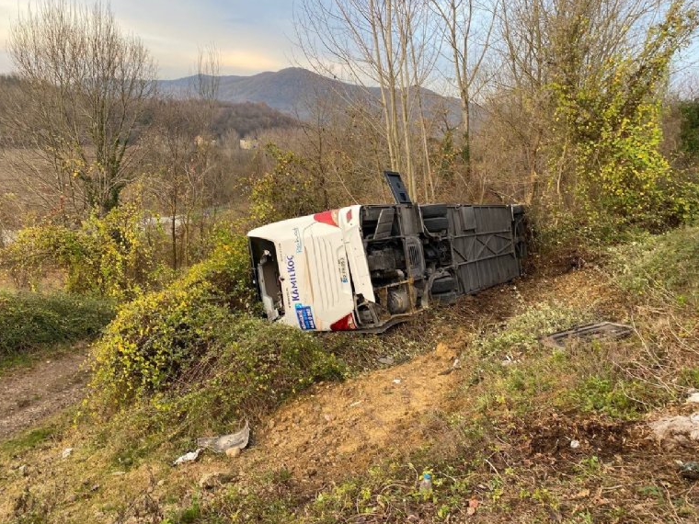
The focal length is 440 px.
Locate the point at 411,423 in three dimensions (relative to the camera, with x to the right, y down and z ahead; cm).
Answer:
(59, 152, 410)

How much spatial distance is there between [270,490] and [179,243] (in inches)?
520

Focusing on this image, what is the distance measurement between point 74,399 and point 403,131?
32.5 ft

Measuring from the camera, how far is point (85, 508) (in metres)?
3.99

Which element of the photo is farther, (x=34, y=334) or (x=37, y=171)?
(x=37, y=171)

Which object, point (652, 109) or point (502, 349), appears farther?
point (652, 109)

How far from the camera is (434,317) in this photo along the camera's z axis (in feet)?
23.6

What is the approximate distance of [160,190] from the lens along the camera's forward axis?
1458 centimetres

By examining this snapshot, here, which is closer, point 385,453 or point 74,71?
point 385,453

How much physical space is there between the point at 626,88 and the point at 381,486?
380 inches

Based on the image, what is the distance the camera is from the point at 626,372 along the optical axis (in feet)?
11.7

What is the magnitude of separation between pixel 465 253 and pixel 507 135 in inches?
286

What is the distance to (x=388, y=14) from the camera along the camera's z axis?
10482 mm

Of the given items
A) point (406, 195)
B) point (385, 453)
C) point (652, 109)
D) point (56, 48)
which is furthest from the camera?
point (56, 48)

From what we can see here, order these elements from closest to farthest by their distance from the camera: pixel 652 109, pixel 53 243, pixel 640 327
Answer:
1. pixel 640 327
2. pixel 652 109
3. pixel 53 243

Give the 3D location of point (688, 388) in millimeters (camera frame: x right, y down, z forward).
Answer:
(2506, 935, 3209)

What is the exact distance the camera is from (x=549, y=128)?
1060cm

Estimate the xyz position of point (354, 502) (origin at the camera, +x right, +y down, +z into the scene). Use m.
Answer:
(0.03, 1.64, 2.96)

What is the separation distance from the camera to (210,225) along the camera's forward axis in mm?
14948

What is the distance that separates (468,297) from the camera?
7.89 meters

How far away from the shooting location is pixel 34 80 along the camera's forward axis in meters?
15.0

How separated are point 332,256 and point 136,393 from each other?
3.29 m

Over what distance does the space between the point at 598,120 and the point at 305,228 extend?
688cm
